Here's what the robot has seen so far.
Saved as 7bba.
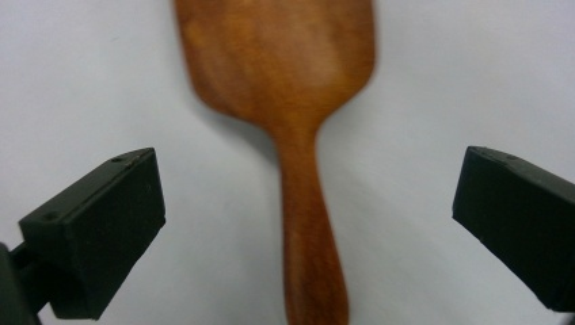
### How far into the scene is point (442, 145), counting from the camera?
16 centimetres.

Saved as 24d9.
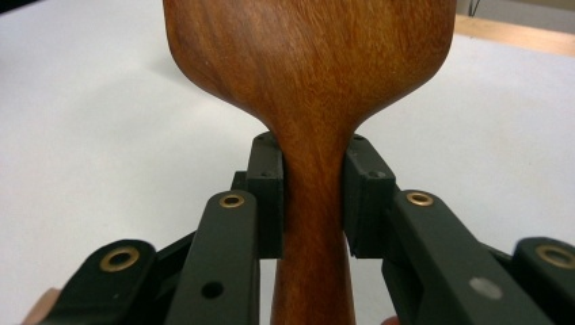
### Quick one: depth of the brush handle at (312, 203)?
9 centimetres.

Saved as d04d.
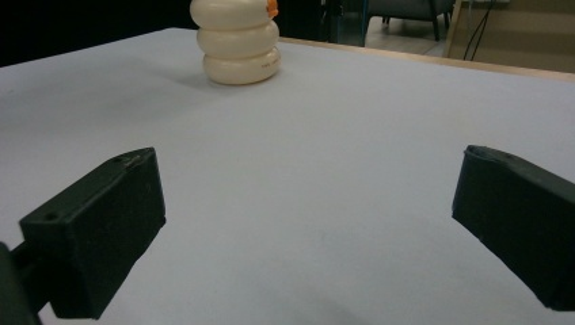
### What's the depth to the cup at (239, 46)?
34 centimetres.

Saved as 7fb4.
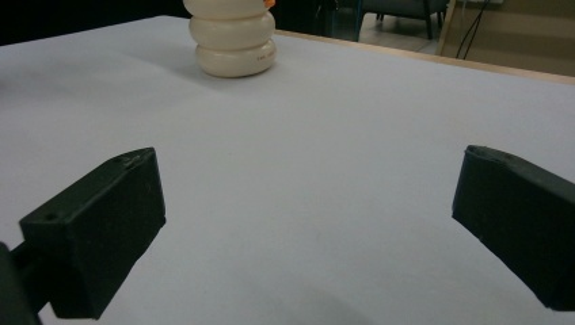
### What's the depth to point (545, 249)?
7 centimetres.

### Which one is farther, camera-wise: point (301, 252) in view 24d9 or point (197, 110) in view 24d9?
Point (197, 110) in view 24d9.

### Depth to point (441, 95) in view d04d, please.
32 centimetres.

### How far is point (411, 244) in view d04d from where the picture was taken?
16 centimetres.

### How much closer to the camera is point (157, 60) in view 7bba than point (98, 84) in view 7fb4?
20 centimetres.

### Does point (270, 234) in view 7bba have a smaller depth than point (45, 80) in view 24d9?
Yes.

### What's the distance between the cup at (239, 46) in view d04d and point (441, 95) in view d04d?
23 centimetres.

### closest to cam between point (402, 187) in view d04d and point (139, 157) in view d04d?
Point (139, 157) in view d04d.

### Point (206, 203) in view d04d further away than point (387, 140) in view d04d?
No.

